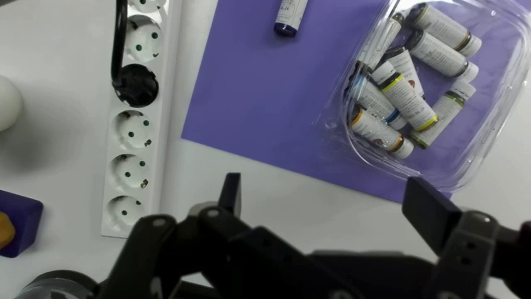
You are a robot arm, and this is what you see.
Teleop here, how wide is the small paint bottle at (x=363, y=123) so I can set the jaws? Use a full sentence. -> The span of the small paint bottle at (x=363, y=123) from edge to edge is 2.3 centimetres.
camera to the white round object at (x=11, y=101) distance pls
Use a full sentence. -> Measured from the camera, the white round object at (x=11, y=101) is 29.5 centimetres away.
